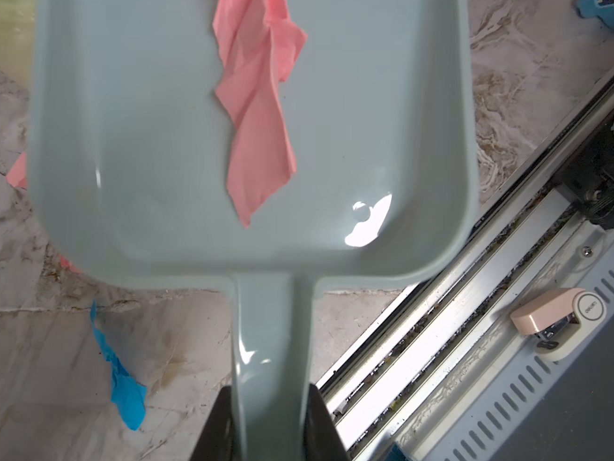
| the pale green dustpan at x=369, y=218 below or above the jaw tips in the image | above |
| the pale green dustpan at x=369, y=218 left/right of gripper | right |
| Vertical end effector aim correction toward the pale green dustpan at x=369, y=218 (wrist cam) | up |
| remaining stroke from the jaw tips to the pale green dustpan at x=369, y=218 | 1.4 in |
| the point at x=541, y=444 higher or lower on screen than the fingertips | lower |
